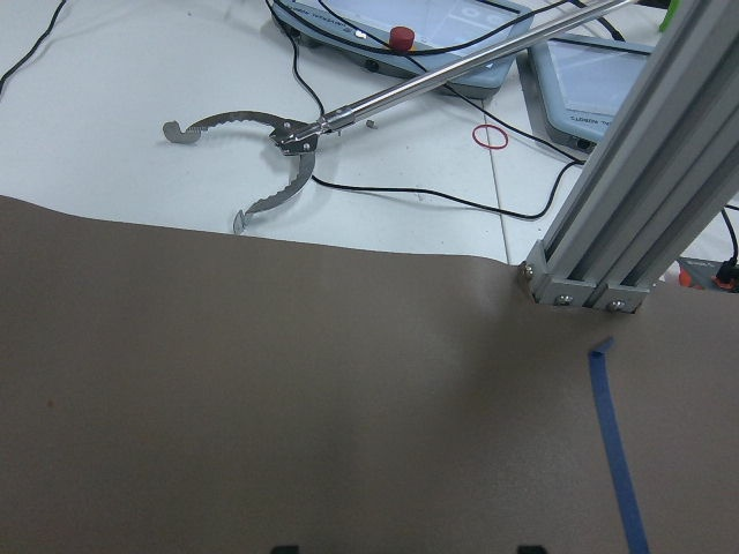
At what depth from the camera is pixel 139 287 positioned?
11.59 inches

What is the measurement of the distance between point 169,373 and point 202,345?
0.070 feet

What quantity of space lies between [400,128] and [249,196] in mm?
193

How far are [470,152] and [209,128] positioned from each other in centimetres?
27.2

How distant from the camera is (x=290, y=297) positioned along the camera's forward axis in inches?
11.98

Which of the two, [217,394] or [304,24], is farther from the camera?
[304,24]

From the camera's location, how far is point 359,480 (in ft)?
0.815

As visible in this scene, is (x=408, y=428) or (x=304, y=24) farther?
(x=304, y=24)

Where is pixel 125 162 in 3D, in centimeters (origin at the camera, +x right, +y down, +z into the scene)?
(-22.7, -11.0, 49.8)

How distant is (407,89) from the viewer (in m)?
0.566

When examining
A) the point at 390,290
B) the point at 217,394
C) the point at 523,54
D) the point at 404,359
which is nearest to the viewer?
the point at 217,394

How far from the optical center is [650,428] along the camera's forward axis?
28.5 centimetres

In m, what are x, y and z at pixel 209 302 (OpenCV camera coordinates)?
(-0.088, 0.013, 0.295)

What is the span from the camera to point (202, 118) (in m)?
0.551

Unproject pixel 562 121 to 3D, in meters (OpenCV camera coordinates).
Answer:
(0.211, -0.173, 0.588)

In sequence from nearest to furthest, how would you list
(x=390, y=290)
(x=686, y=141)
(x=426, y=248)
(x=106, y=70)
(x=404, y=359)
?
1. (x=686, y=141)
2. (x=404, y=359)
3. (x=390, y=290)
4. (x=426, y=248)
5. (x=106, y=70)

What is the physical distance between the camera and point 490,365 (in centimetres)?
29.5

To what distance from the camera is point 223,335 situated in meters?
0.284

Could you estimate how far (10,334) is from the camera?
26.8 centimetres

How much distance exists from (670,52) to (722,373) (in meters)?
0.195

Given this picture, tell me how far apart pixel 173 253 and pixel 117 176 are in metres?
0.223

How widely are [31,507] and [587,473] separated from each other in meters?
0.252

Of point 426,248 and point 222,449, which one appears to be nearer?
point 222,449
